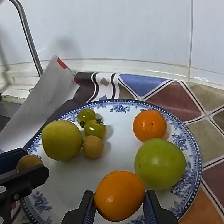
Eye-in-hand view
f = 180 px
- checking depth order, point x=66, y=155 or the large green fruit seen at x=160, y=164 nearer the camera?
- The large green fruit seen at x=160, y=164.
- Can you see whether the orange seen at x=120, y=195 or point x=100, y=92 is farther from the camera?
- Point x=100, y=92.
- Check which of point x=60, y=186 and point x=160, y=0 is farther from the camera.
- Point x=160, y=0.
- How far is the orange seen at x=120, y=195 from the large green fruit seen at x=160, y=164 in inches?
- 2.4 in.
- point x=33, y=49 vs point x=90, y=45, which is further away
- Point x=90, y=45.
